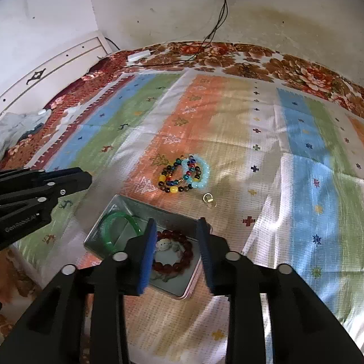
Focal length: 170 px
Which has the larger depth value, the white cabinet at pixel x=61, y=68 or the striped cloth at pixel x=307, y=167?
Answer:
the white cabinet
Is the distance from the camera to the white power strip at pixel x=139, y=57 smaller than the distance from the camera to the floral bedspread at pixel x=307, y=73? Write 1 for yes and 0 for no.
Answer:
0
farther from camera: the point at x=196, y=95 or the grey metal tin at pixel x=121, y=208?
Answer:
the point at x=196, y=95
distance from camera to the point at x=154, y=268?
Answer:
22.3 centimeters
